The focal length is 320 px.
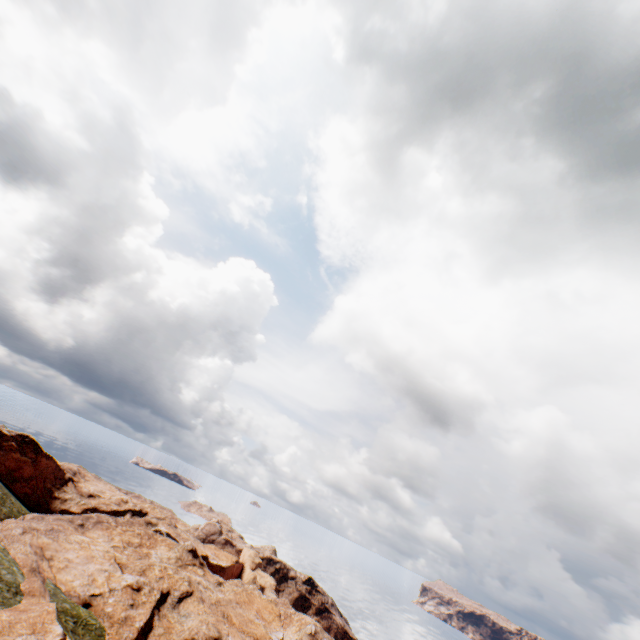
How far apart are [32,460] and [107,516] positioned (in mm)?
15963

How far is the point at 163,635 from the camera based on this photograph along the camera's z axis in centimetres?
3372

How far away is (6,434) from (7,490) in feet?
30.9

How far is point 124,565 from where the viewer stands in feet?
142

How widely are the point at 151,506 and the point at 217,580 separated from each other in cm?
3427

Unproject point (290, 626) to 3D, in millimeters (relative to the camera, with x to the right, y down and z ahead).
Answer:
(-5563, 57798, 60344)

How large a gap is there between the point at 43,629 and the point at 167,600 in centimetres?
2100

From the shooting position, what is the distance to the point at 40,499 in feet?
178

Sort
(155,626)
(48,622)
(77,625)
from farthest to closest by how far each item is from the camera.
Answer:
(155,626) > (77,625) > (48,622)

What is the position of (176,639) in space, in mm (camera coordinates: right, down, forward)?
(-14981, 33354, 33406)

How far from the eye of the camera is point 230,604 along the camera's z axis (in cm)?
4550

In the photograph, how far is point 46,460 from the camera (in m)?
56.7

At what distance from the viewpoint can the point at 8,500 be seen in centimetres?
4272

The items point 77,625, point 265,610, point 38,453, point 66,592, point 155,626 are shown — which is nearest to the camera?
point 77,625

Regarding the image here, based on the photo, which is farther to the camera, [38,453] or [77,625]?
[38,453]

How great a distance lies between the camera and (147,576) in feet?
131

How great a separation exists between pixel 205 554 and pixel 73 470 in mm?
35037

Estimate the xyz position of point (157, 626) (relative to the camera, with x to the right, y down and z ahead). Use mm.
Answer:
(-17408, 32835, 34281)

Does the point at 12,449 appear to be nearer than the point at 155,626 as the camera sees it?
No

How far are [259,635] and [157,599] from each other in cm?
1403

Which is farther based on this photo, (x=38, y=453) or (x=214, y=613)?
(x=38, y=453)

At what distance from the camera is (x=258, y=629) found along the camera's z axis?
139ft

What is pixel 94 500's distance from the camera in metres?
67.9
